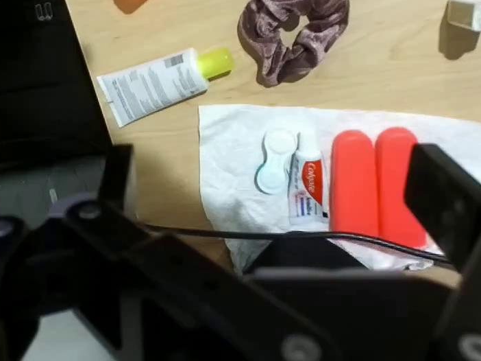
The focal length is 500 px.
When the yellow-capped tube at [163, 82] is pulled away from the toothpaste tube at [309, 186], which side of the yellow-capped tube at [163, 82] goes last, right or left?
right
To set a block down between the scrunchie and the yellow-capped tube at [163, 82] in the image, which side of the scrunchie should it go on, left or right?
left
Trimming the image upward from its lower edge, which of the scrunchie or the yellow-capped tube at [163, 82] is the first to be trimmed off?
the yellow-capped tube
